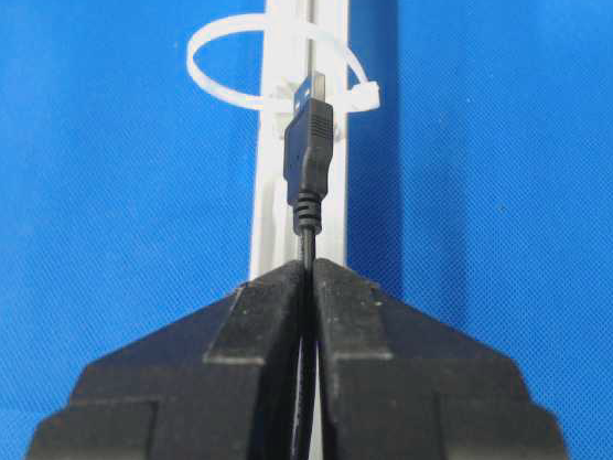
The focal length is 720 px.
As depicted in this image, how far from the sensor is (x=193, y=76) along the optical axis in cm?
20.8

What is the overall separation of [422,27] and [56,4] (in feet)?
0.469

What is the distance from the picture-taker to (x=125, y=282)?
0.238m

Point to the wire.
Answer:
[309, 158]

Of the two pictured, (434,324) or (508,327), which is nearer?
(434,324)

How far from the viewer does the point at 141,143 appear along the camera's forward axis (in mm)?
258

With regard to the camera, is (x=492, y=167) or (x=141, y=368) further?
(x=492, y=167)

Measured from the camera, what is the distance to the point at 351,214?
0.823ft

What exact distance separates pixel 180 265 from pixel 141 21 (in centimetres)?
10.2

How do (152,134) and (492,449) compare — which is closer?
(492,449)

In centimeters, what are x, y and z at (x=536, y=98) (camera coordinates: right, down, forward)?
(8.7, -5.0, 27.3)

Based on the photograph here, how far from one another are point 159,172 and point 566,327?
5.88 inches

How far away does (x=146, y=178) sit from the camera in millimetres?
253

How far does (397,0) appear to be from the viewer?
0.288m

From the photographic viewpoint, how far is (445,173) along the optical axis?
0.850ft

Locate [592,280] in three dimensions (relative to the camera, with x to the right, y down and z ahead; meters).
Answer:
(0.098, 0.017, 0.245)

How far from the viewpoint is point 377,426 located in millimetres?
80

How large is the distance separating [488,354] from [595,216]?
17.8 cm
